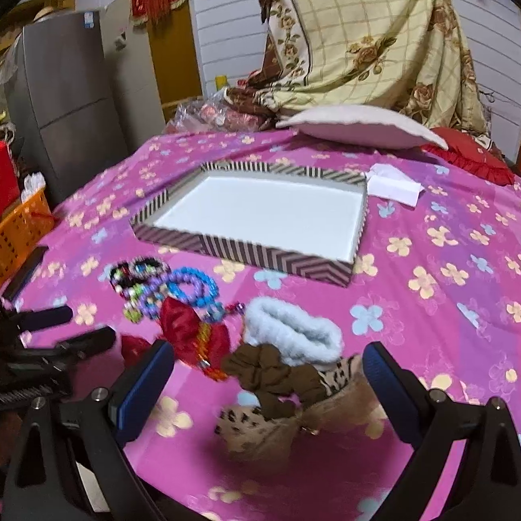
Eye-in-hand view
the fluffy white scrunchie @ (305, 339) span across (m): 0.042
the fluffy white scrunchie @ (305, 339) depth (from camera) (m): 0.171
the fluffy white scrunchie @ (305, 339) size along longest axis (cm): 8.1
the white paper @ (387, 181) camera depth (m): 0.395
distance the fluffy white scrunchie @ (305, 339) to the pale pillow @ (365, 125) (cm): 53.9
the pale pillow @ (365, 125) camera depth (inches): 18.5
